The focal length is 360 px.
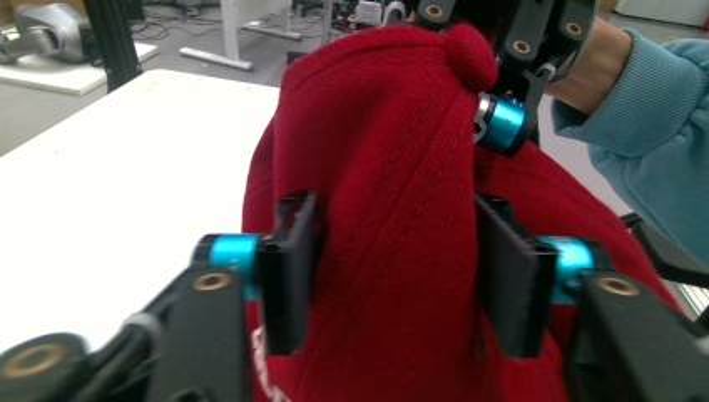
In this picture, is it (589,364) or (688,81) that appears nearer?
(589,364)

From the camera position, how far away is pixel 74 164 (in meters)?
0.40

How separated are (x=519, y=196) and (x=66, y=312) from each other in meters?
0.32

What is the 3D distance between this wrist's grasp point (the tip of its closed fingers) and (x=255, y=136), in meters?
0.41

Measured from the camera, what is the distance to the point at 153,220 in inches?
13.66

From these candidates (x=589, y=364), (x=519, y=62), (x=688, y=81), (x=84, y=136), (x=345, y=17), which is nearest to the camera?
(x=589, y=364)

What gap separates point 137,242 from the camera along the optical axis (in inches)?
12.80

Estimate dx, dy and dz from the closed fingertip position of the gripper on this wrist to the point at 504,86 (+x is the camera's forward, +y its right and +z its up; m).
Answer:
(0.006, 0.040, 0.045)

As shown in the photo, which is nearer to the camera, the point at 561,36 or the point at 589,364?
the point at 589,364

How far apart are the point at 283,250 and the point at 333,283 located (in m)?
0.03

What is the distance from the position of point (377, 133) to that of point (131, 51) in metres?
1.48

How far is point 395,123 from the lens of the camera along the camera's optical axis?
8.6cm

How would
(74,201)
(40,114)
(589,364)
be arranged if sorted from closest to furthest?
(589,364) → (74,201) → (40,114)

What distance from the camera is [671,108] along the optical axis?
0.673 ft

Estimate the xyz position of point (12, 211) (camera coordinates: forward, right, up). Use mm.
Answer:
(336, -319, -10)

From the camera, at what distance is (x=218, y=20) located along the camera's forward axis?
290.2 centimetres

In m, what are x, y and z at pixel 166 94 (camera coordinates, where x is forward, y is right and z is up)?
(0.548, -0.286, 0.161)

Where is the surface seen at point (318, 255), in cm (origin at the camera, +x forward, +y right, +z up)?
(9.7, -1.0, -1.4)

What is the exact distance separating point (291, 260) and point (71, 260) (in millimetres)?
327

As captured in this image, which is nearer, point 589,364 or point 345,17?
point 589,364

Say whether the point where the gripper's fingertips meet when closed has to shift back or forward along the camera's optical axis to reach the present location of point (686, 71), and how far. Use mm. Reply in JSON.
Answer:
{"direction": "forward", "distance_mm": 87}

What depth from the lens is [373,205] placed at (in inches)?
3.52

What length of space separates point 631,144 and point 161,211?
389mm

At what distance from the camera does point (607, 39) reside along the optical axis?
0.20 metres

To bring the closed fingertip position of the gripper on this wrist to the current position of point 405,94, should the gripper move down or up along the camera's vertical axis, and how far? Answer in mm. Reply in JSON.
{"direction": "up", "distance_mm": 32}

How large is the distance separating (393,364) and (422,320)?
0.050 ft

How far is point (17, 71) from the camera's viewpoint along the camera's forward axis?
180.0cm
